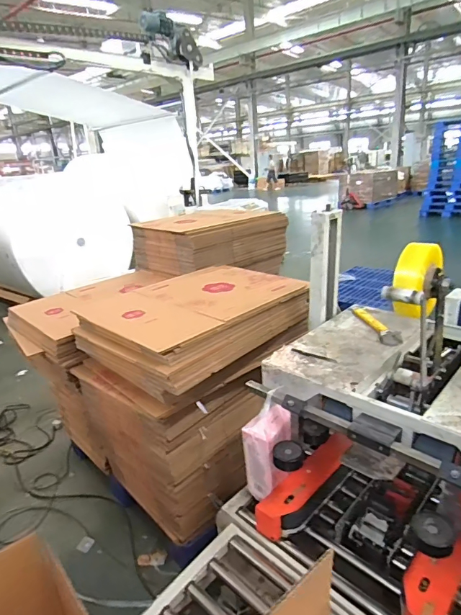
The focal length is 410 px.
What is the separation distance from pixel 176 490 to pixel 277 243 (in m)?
1.315

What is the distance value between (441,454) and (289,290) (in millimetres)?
713

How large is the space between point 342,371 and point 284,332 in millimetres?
414

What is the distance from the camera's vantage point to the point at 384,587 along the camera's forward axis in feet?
2.955

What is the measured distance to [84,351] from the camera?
139.5cm

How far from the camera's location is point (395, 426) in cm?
85.5

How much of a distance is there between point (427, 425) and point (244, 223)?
130.3 centimetres

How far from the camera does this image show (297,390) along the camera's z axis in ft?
3.372

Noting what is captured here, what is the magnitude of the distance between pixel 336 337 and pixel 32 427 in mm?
1911

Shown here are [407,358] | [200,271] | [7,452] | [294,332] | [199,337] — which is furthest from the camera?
[7,452]

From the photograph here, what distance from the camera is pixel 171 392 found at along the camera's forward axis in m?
1.097

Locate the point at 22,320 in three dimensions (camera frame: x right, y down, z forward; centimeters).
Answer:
(-82.8, 5.0, 161.6)

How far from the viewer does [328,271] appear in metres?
1.268

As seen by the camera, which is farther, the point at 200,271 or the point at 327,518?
the point at 200,271

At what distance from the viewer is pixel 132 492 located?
1.586 m

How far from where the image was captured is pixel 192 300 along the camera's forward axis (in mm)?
1390

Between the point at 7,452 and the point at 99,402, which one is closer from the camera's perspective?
the point at 99,402

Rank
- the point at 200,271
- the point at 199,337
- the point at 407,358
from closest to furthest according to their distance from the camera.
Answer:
the point at 407,358, the point at 199,337, the point at 200,271

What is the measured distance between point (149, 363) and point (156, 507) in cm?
66.6

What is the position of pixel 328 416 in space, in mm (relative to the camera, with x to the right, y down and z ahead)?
(224, 249, 924)

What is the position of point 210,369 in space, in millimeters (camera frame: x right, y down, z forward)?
(-58, 182, 1184)

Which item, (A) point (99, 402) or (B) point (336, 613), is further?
(A) point (99, 402)

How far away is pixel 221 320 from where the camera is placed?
1.200 metres
